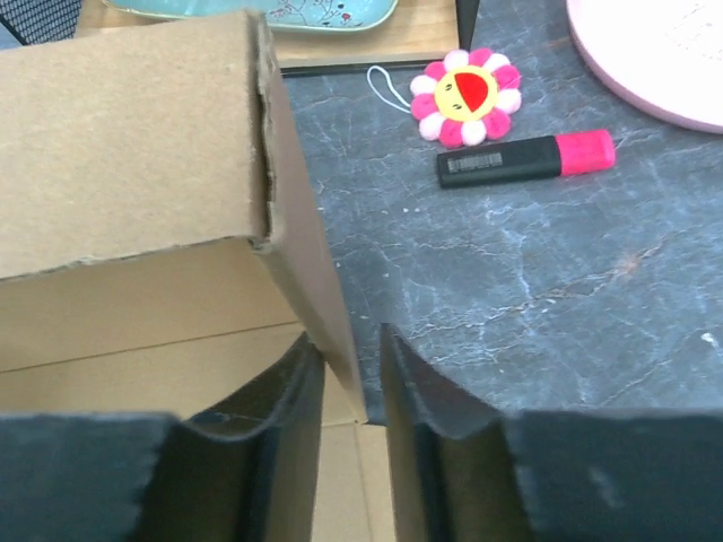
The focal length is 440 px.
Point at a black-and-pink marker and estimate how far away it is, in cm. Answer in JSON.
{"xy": [548, 157], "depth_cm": 26.6}
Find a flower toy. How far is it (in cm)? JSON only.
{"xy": [465, 95], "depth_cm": 28.2}
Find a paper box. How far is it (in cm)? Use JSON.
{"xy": [111, 237], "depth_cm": 8.8}
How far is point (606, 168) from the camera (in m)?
0.277
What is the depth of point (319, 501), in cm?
22.8
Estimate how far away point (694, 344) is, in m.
0.241
